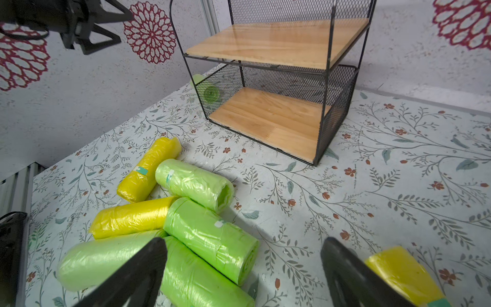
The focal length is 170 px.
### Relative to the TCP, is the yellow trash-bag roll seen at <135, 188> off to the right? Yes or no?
no

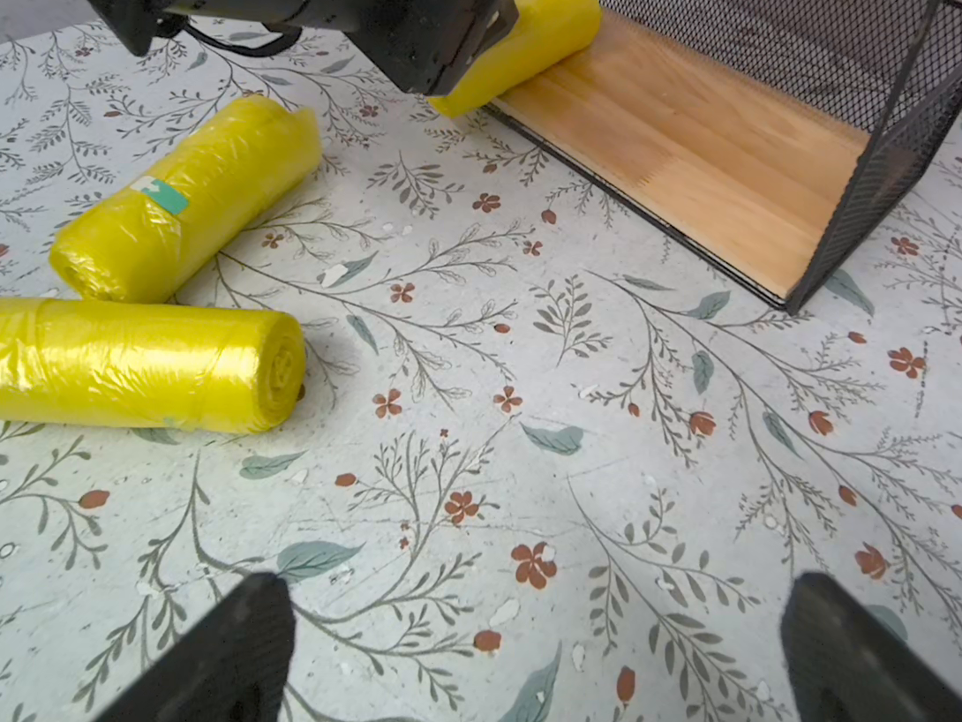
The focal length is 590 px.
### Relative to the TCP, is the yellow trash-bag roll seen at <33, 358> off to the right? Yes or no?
no

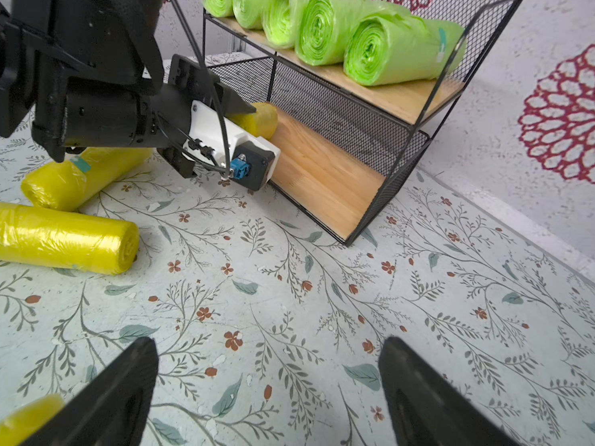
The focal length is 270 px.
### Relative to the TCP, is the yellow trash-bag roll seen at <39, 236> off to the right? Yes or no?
no

